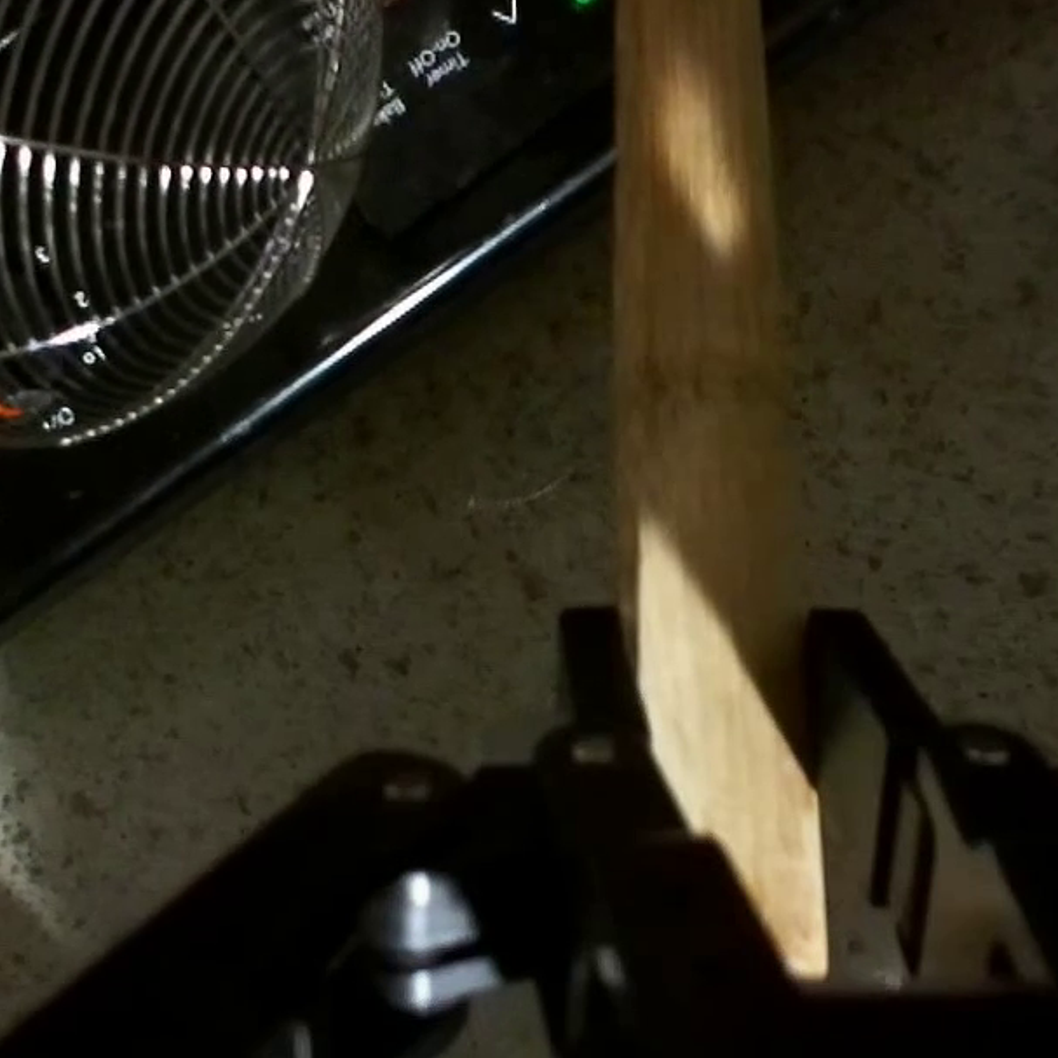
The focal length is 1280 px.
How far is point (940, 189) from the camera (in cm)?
47.6
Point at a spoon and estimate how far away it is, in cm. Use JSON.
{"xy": [692, 325], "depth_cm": 17.6}
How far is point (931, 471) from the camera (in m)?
0.47
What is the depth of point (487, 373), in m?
0.49
